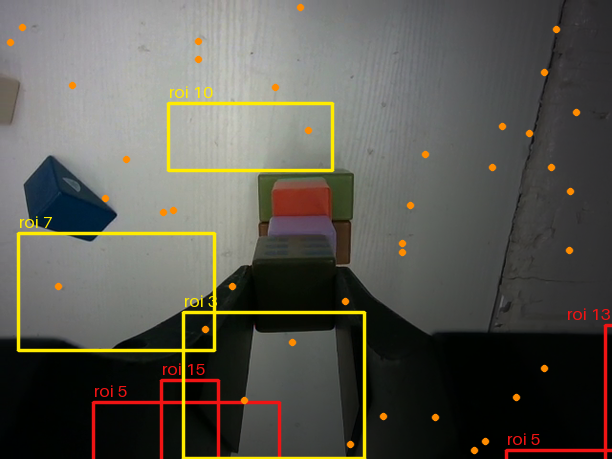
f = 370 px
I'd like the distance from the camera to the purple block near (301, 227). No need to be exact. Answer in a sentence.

The purple block near (301, 227) sits about 18 centimetres away.

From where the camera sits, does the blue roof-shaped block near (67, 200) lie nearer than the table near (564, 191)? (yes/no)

yes

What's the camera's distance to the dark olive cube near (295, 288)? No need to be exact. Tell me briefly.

Roughly 14 centimetres.

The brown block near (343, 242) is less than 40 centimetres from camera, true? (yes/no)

yes

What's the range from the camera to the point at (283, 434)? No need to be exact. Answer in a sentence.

The camera is 31 centimetres from the point at (283, 434).

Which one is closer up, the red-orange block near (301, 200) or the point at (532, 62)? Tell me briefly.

The red-orange block near (301, 200), it seems.

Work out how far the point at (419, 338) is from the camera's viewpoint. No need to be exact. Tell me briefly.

Roughly 8 centimetres from the viewpoint.

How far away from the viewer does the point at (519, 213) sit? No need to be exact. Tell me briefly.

27 centimetres.

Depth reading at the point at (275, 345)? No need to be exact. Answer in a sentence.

That's 29 centimetres.

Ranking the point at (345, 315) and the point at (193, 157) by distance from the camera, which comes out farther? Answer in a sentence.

The point at (193, 157) is farther.

